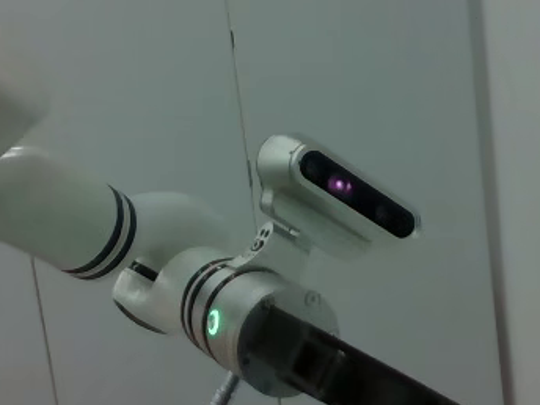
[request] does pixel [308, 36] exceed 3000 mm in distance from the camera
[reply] no
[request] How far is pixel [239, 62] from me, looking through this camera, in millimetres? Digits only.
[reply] 1488
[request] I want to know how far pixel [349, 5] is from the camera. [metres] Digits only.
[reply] 1.468
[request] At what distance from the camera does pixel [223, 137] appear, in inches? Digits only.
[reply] 59.4
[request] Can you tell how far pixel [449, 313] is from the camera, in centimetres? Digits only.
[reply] 155.8
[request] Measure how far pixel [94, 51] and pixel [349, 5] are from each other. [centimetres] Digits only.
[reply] 40.1
